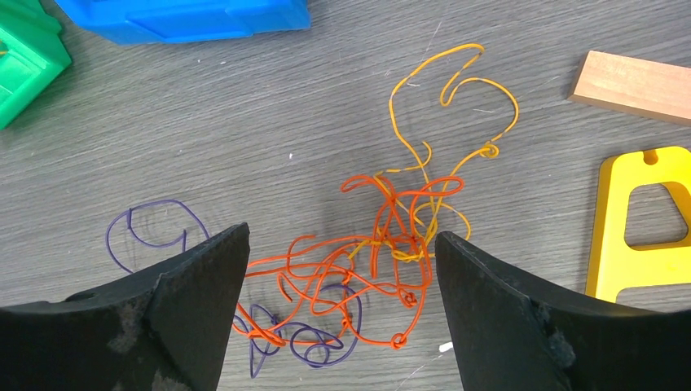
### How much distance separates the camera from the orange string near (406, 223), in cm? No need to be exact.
23

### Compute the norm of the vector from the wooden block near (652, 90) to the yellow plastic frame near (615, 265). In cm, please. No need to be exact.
10

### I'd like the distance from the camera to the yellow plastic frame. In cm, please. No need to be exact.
18

